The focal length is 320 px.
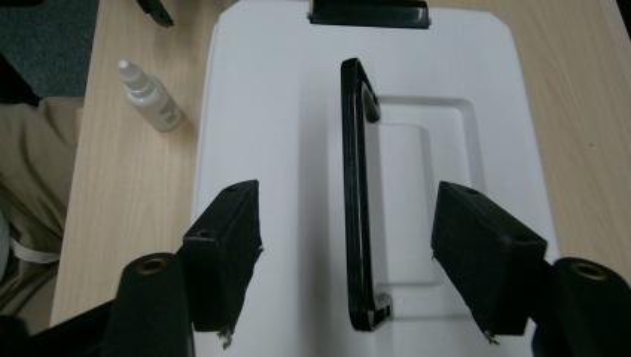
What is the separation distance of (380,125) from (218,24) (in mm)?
107

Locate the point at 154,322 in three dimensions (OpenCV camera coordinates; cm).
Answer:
(-2.6, 2.3, 5.2)

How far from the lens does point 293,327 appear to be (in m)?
0.137

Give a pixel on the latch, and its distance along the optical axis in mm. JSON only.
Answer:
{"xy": [368, 14], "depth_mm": 189}

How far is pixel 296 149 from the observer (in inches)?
6.25

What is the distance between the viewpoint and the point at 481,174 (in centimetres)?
16.5

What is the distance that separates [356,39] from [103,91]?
0.266 metres

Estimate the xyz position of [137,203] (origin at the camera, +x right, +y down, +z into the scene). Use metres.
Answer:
(-0.159, 0.021, 0.290)

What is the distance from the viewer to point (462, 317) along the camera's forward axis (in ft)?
0.471

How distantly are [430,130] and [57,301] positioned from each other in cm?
31.9

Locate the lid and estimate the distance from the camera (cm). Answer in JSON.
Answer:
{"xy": [276, 112], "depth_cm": 16.4}

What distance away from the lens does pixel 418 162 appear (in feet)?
0.536

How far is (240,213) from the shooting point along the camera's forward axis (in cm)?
7.9

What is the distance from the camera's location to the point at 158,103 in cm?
26.9

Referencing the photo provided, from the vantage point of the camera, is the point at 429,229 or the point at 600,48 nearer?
the point at 429,229

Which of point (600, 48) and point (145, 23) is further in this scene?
point (600, 48)

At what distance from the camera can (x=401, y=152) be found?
0.536 feet

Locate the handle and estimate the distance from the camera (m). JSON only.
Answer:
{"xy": [357, 171], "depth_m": 0.122}

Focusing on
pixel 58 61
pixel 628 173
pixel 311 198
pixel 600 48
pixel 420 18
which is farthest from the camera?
pixel 58 61
